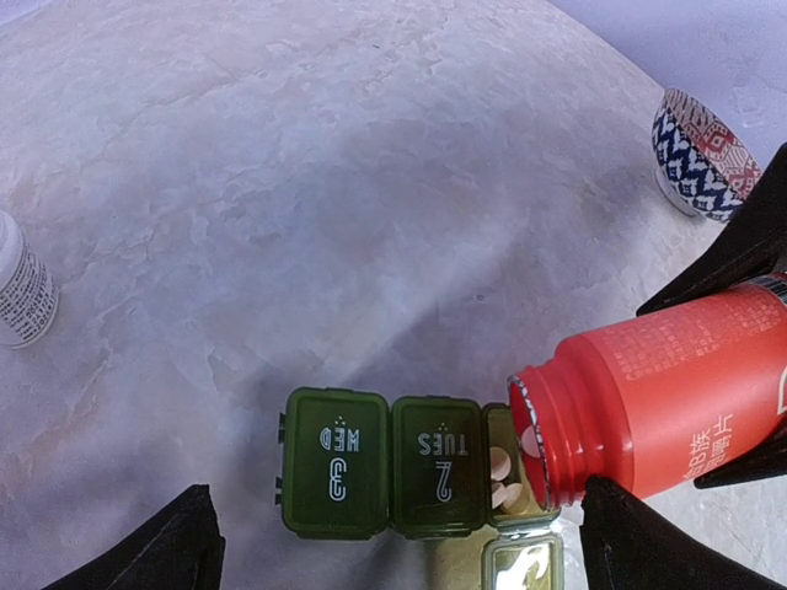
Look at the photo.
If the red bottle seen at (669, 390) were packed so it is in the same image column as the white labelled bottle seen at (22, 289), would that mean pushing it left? yes
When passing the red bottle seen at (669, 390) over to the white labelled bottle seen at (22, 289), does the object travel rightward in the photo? no
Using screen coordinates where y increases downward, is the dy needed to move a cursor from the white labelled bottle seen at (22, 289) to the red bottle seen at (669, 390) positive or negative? positive
